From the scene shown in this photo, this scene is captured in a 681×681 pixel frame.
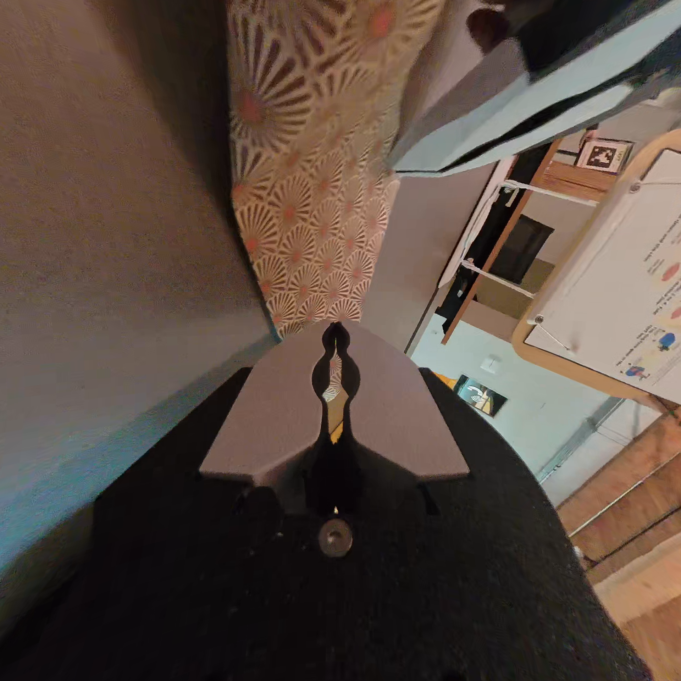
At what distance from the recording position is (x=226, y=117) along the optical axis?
6.4cm

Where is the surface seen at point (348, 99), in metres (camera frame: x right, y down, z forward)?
(0.002, -0.064, 0.076)

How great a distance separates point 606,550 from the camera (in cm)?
344.7

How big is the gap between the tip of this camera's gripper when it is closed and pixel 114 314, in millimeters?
95

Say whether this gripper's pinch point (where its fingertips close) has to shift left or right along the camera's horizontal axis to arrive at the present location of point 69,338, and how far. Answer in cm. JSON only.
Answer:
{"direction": "left", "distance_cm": 5.3}

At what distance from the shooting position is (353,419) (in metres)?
0.077

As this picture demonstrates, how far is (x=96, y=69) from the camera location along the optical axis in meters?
0.043

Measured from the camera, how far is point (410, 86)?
0.104 m

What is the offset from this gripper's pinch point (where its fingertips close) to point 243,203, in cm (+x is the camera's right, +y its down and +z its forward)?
(-2.3, -2.7, -7.1)

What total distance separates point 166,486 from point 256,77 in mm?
86

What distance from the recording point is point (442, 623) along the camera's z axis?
0.041 meters

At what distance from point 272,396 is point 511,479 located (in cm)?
6.4

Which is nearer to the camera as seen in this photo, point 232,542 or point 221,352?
point 232,542

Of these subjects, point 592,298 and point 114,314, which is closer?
point 114,314

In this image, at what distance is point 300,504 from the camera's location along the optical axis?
17.7 cm

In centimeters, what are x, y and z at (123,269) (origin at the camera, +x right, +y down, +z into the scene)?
(-4.5, -1.5, 6.0)

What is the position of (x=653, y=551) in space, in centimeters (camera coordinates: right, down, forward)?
(281.7, 189.2, 256.8)

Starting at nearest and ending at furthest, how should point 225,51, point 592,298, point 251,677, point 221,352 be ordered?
1. point 251,677
2. point 225,51
3. point 221,352
4. point 592,298

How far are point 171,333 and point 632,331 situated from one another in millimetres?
601

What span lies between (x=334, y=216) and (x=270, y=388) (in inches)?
2.75

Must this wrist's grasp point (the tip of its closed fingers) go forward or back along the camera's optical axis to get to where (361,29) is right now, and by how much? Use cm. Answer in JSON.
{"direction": "back", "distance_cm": 8.3}

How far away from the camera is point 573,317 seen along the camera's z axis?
1.456 feet

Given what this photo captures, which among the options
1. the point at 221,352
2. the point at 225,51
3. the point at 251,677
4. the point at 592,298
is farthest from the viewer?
the point at 592,298

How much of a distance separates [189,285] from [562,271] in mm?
511

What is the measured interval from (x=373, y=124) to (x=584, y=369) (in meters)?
0.557

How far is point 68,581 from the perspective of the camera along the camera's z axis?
8.9 centimetres
